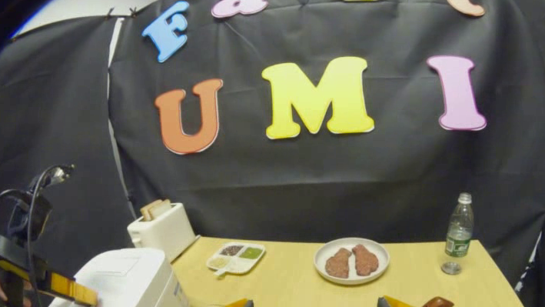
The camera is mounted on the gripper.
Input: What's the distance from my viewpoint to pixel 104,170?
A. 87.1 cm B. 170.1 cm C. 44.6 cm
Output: A.
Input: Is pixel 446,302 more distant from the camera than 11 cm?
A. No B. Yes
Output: B.
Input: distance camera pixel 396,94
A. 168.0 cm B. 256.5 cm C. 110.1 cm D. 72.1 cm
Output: D.
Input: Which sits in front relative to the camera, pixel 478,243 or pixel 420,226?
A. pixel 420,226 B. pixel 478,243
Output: B.
